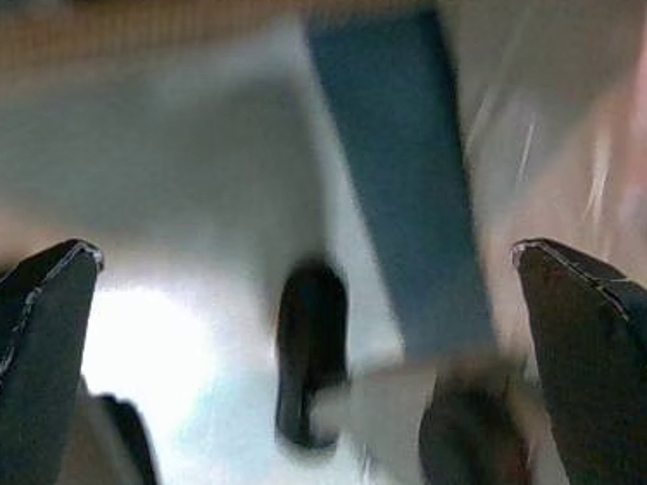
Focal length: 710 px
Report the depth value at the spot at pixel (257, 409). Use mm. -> About 689 millimetres.
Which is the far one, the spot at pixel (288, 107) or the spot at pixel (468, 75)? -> The spot at pixel (288, 107).
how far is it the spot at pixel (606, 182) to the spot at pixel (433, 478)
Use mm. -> About 194 millimetres.
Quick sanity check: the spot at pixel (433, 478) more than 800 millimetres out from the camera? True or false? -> False.
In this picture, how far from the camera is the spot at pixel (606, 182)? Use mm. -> About 418 millimetres.
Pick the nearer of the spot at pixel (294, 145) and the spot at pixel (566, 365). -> The spot at pixel (566, 365).
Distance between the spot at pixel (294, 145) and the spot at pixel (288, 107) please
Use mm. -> About 36 millimetres.
